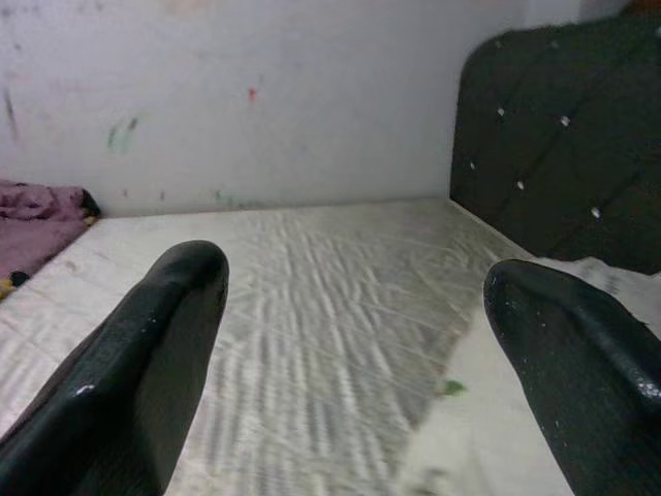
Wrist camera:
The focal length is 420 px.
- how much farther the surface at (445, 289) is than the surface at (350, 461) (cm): 40.1
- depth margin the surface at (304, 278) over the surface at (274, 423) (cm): 39.5
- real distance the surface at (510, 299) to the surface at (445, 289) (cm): 88.0
